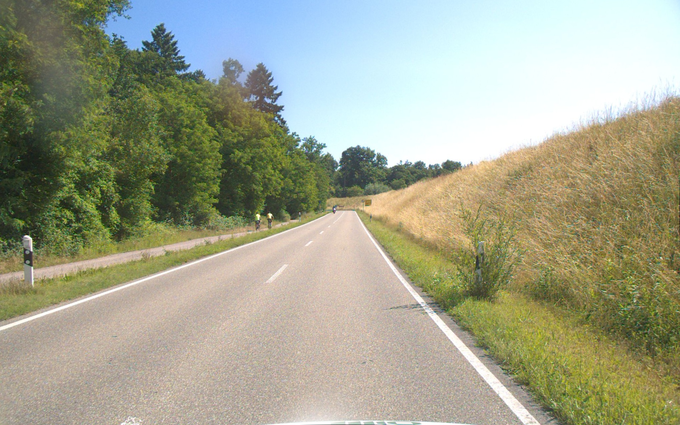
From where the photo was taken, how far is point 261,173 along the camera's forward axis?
5364 centimetres

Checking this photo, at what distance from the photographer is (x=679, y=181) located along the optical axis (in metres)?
10.9

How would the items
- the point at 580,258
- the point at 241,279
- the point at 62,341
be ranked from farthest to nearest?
the point at 241,279 → the point at 580,258 → the point at 62,341

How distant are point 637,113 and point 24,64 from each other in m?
18.9

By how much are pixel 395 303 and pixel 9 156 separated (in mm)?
13827

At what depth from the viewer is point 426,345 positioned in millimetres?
6529

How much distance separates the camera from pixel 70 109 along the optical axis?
18275mm

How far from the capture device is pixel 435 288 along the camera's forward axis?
35.2ft

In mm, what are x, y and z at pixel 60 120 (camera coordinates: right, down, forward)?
(-10253, -3026, 20566)

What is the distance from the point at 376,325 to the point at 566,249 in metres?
5.24

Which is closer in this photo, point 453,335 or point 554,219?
point 453,335

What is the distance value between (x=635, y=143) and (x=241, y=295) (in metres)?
10.8

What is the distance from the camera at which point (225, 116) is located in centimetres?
5223

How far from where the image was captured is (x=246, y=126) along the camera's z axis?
2060 inches

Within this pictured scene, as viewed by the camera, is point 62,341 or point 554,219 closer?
point 62,341

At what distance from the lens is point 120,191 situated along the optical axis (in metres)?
29.4

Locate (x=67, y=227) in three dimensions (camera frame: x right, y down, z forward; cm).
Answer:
(-1108, 71, 2276)

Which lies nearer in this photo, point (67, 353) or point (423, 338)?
point (67, 353)

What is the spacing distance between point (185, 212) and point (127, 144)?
13.4 metres

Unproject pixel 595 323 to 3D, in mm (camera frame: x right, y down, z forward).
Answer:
(3295, 1443, 7539)

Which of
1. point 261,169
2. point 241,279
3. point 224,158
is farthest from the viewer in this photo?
point 261,169

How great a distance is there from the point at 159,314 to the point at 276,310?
1692 millimetres

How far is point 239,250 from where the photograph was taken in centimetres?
2109
